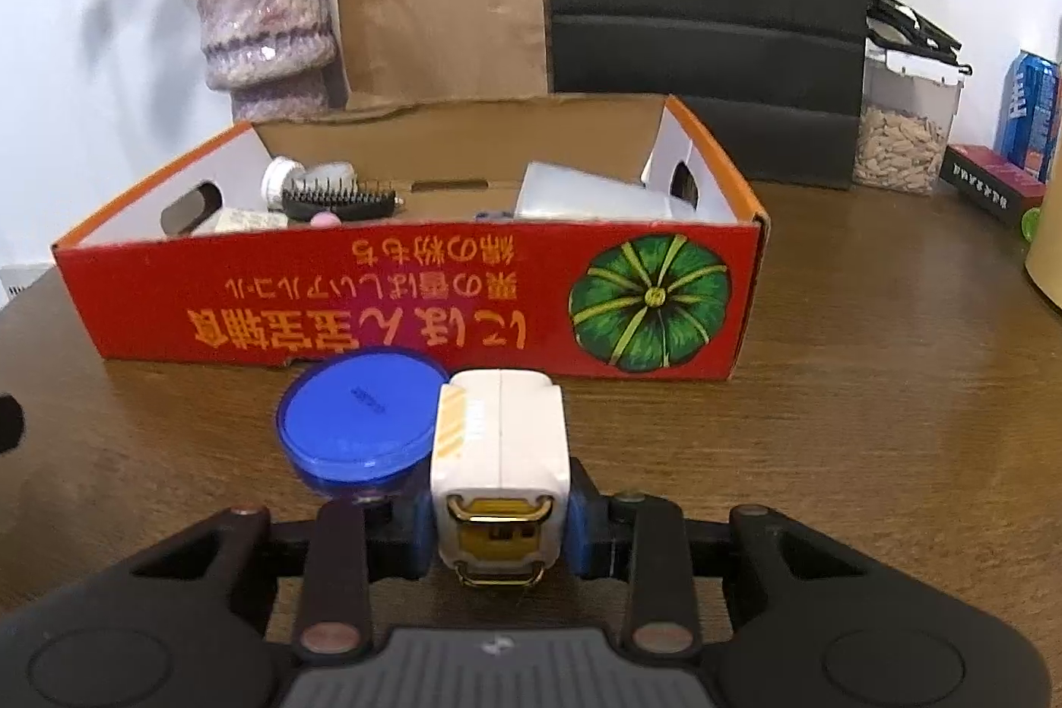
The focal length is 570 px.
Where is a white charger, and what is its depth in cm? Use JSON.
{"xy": [499, 460], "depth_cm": 12.0}
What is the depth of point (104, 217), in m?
0.255
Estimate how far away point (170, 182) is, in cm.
31.0
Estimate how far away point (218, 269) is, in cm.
21.1
